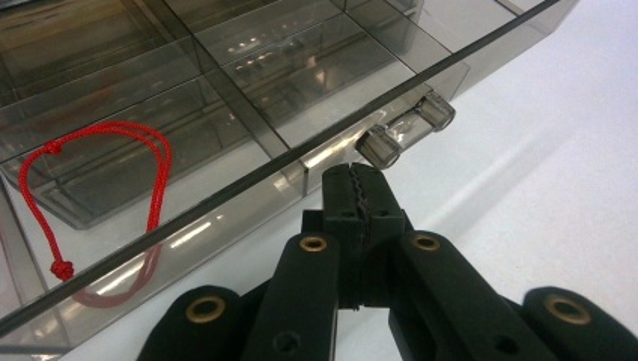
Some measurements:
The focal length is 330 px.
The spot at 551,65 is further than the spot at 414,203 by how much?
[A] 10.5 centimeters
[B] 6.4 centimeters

B

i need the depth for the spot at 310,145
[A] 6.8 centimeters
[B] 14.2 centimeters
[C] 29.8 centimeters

A

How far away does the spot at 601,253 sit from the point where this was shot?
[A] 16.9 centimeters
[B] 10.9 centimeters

A

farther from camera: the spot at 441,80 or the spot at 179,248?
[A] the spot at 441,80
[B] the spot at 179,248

A

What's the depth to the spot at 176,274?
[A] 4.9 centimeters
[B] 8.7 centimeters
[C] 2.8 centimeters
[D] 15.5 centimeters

B

